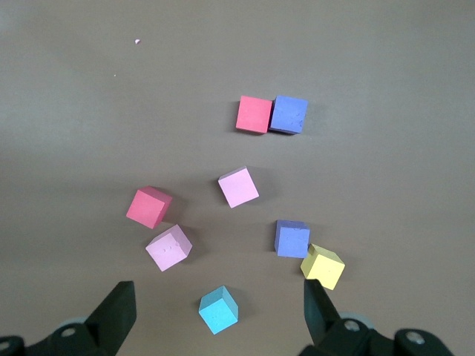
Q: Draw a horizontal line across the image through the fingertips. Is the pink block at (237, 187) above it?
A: Yes.
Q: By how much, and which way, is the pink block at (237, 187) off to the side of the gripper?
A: Probably 1 centimeter to the right.
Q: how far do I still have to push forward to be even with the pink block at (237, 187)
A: Around 38 centimeters forward.
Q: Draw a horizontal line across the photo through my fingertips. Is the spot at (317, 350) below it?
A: Yes.
